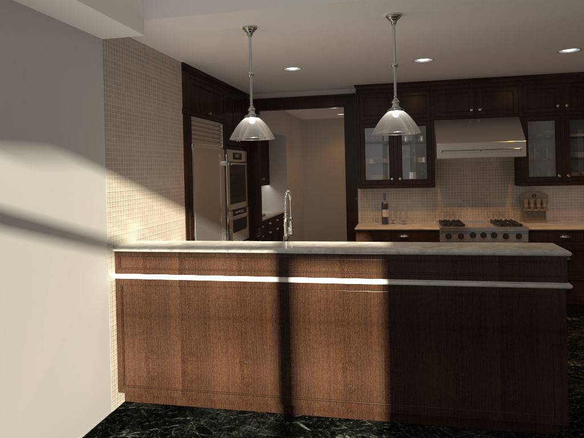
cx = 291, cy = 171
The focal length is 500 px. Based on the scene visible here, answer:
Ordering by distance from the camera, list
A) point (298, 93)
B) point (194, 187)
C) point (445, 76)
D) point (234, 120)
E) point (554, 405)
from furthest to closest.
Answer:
point (298, 93), point (234, 120), point (445, 76), point (194, 187), point (554, 405)

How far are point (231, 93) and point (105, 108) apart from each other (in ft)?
8.78

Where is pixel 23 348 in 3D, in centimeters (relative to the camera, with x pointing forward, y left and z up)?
(259, 138, -91)

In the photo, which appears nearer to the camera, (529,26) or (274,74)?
(529,26)

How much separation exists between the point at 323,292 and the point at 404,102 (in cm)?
343

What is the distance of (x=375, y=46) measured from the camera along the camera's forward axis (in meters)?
4.16

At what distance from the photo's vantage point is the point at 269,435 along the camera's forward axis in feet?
9.90

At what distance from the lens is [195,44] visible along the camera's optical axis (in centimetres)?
395

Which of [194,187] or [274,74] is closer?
[194,187]

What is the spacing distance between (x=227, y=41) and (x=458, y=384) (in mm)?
2861

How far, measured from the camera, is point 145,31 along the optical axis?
3563 millimetres

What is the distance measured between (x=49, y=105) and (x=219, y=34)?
4.42 feet

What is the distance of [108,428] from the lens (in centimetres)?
315

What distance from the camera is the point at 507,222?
5.61 meters

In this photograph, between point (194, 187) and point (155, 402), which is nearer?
point (155, 402)

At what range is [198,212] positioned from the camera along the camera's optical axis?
4877 millimetres

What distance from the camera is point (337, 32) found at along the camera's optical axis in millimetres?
3716

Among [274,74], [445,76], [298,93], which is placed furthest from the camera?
[298,93]

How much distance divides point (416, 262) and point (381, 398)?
87 centimetres

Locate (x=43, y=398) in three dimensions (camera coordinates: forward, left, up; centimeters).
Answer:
(272, 135, -123)

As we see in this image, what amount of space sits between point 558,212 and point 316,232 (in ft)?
16.4

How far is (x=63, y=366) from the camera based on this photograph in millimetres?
2893

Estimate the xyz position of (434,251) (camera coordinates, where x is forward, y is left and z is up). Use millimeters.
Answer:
(2990, -845, -474)
